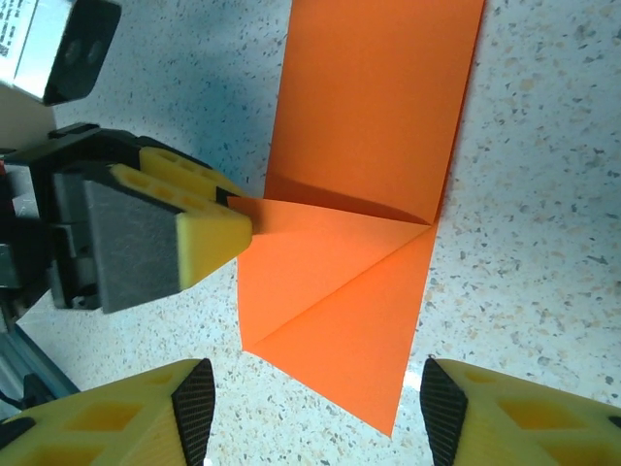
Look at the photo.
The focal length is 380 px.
how much further does the gripper need to advance to be level with the thin bright orange paper sheet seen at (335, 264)
a: 8.3 centimetres
b: 20.6 centimetres
c: 32.6 centimetres
d: 13.1 centimetres
a: 8.3 centimetres
Gripper pointing at the thin bright orange paper sheet with under 4.1 centimetres of offset from its axis?
a: Yes
b: No
a: Yes
